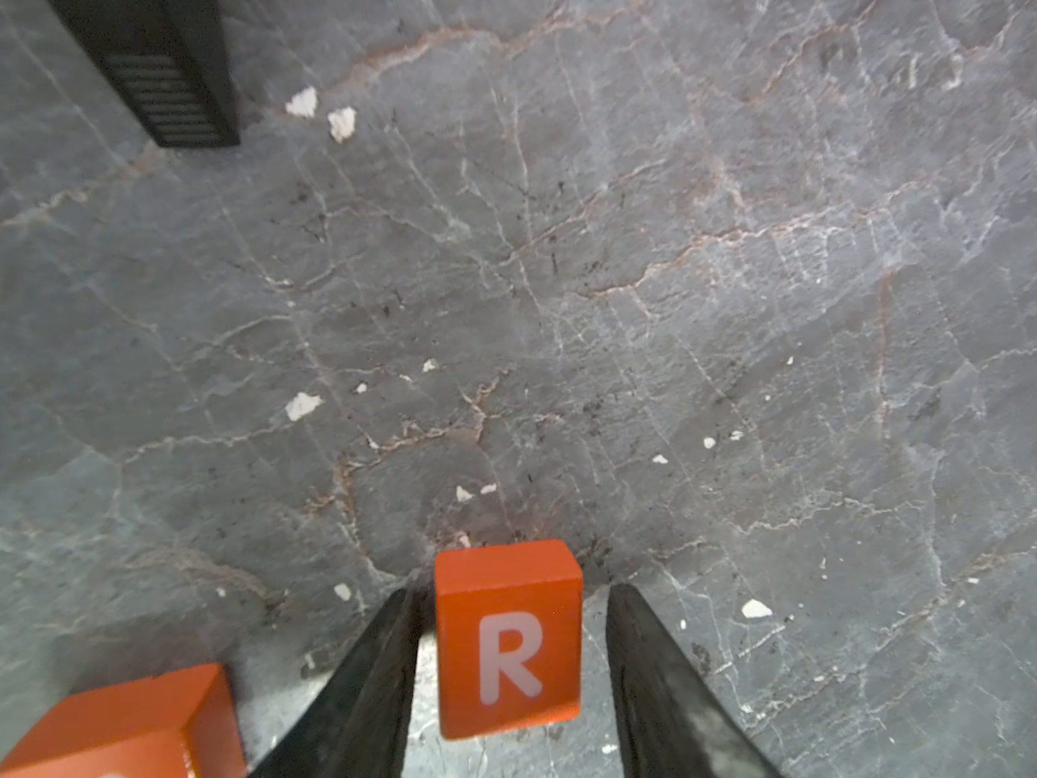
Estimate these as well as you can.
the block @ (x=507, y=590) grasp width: 2.8 cm.
